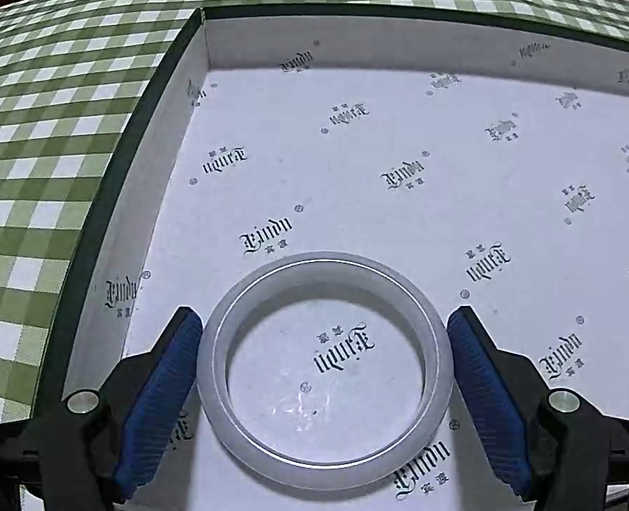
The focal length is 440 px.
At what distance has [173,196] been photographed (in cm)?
15.8

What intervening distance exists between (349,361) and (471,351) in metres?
0.037

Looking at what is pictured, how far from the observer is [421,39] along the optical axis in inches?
7.54

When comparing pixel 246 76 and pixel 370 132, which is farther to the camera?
pixel 246 76

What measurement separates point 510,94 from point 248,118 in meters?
0.131

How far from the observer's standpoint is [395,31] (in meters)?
0.190

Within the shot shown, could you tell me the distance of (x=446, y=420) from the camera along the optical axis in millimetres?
113

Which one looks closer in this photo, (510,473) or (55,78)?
(510,473)

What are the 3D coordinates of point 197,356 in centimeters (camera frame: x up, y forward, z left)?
(-2.8, 11.6, 3.2)

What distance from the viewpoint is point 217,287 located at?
5.41 inches

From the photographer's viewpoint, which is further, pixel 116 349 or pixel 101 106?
pixel 101 106

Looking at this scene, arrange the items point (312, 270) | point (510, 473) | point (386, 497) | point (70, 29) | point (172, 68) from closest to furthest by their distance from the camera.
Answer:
point (510, 473) < point (386, 497) < point (312, 270) < point (172, 68) < point (70, 29)

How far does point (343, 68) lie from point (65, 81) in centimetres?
16.1

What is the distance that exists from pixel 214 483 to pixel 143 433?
38 millimetres

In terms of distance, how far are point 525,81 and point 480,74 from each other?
2.6 cm

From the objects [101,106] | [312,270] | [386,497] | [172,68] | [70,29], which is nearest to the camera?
[386,497]

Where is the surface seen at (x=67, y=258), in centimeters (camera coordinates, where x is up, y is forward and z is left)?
(-0.3, 14.5, 9.2)

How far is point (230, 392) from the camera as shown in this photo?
0.389 feet

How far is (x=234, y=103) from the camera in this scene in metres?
0.189

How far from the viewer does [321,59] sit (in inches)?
7.99

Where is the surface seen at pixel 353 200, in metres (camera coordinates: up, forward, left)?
(0.020, 0.157, -0.014)

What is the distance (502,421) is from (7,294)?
164mm

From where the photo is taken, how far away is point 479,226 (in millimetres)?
150
